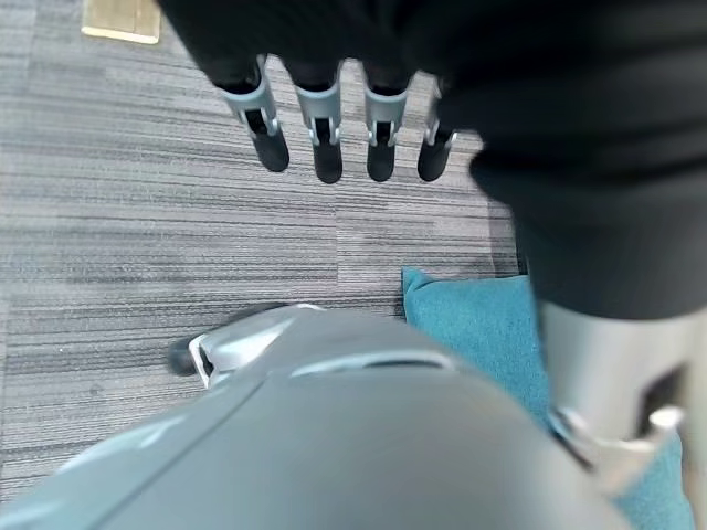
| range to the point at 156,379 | 52 cm |
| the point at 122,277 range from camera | 52 cm |
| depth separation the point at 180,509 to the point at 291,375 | 5 cm |
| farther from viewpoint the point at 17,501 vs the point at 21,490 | the point at 21,490 |
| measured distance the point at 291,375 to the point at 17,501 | 8 cm |
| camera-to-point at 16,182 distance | 49 cm |
